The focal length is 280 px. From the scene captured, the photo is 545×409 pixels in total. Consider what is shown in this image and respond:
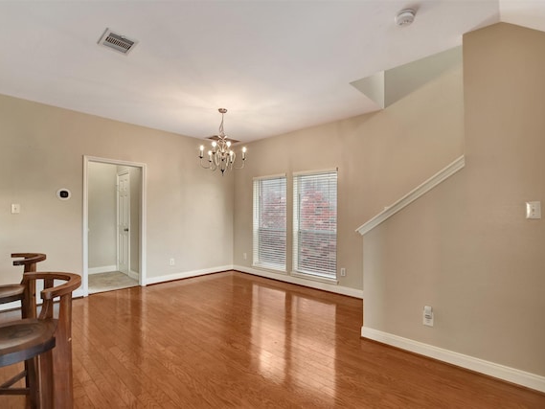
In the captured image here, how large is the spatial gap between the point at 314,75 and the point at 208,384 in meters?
3.06

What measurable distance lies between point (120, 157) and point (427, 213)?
4.48 m

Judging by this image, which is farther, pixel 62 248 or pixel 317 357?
pixel 62 248

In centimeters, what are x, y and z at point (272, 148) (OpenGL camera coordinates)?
(0, 108, -549)

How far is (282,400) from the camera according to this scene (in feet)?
6.42

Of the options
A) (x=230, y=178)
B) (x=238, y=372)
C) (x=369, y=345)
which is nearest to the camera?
(x=238, y=372)

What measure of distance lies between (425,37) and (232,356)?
3.28 m

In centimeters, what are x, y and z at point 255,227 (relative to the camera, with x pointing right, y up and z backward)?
(-35, -47, -576)

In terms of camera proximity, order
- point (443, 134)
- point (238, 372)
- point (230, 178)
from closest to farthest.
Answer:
point (238, 372)
point (443, 134)
point (230, 178)

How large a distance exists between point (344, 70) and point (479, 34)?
3.77 feet

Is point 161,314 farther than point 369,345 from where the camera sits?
Yes

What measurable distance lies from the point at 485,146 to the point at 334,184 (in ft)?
7.86

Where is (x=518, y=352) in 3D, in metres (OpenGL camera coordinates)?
(1.84, -1.11, -2.11)

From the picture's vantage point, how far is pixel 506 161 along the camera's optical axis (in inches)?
86.9

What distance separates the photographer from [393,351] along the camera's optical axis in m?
2.63

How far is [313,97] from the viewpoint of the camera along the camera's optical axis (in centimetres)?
364

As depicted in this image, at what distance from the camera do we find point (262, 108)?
4035 mm

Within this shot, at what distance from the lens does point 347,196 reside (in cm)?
440

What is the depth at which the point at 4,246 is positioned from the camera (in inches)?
141

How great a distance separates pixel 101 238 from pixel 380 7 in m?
6.27

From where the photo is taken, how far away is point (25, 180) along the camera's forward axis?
376 centimetres

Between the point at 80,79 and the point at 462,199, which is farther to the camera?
the point at 80,79

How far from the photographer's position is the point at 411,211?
263cm
